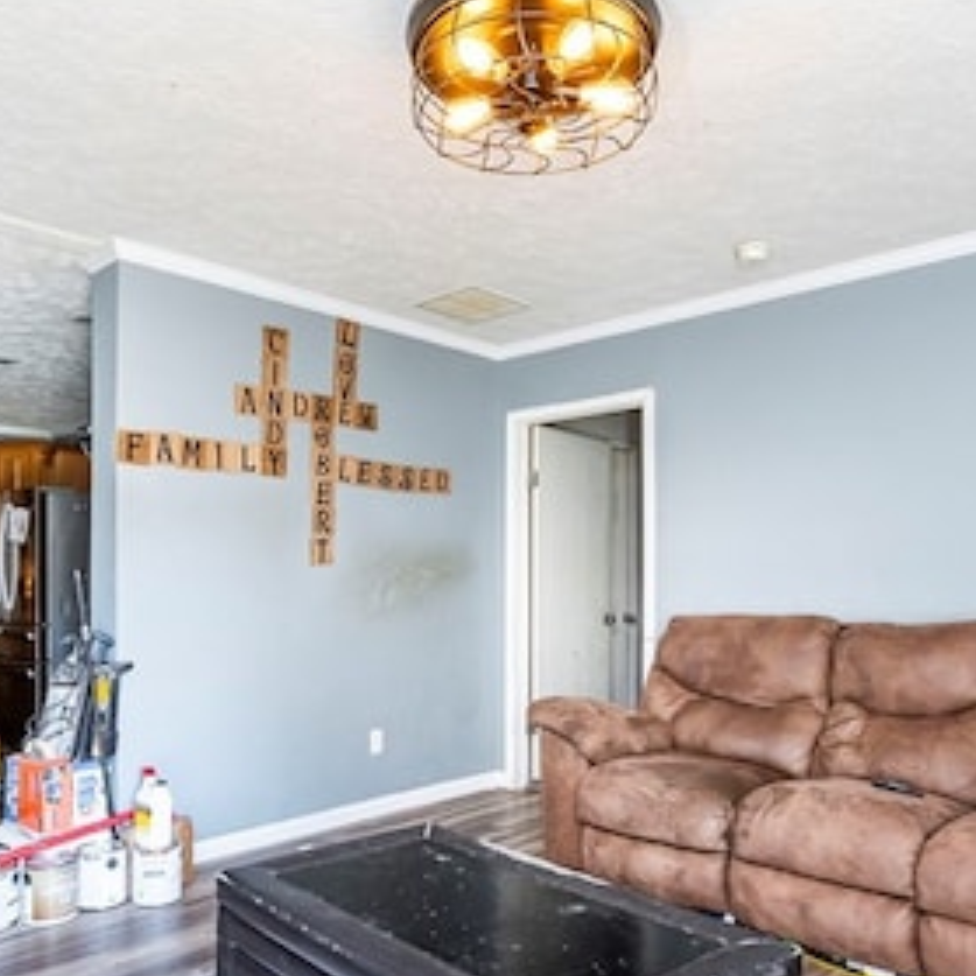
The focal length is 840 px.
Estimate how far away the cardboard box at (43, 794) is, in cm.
313.3
